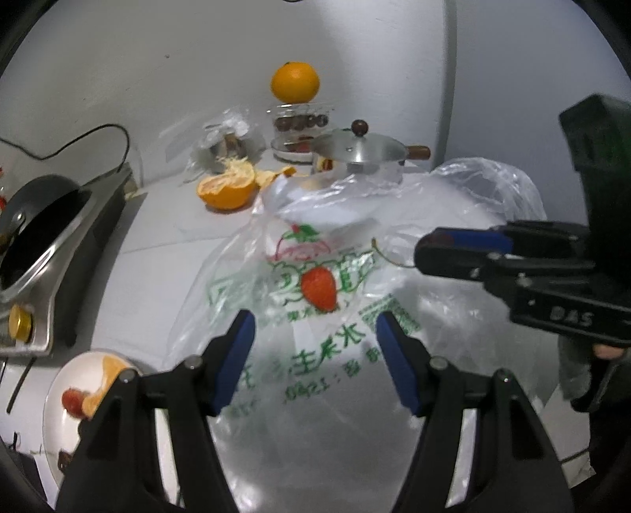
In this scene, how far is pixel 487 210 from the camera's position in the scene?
169 millimetres

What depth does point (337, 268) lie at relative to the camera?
9.72 inches

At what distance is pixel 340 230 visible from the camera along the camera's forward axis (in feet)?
0.676

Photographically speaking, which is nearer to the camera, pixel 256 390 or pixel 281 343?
pixel 256 390

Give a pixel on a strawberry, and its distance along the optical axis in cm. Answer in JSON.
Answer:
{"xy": [318, 288], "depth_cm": 20.9}

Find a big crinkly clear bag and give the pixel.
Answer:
[316, 355]

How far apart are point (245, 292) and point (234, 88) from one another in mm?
494

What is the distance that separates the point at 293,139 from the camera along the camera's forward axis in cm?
44.9

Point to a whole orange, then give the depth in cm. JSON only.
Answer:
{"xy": [295, 82], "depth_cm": 35.7}

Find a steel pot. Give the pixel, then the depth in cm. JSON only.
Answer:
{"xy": [359, 154], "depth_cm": 33.9}

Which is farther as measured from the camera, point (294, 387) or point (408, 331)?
point (408, 331)

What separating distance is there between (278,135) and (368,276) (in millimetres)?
360

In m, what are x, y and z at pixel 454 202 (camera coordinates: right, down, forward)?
(0.120, -0.045, 0.176)

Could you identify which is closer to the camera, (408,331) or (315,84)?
(408,331)

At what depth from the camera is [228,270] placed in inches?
7.03

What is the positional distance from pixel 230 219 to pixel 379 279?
0.225 meters

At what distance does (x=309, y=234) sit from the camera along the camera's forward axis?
197 millimetres

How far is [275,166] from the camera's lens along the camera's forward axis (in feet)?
1.572

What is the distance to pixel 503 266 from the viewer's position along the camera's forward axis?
83 millimetres

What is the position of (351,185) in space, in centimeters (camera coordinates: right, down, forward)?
(3.0, -5.4, 18.1)

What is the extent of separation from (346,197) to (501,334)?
0.202 meters
